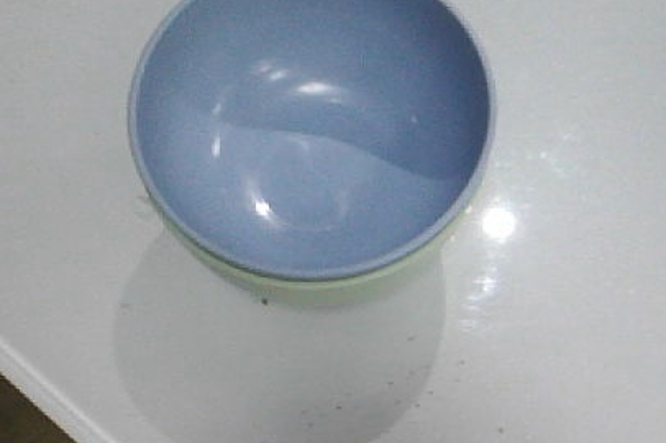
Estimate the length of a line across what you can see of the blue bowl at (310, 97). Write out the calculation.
Physical size ~ 13.2 cm
Opposite edges: (130, 121), (489, 121)
Apparent size = 489 - 130 = 359 px
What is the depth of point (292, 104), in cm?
35.1
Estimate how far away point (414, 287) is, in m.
0.35
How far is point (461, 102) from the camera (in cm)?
31.7
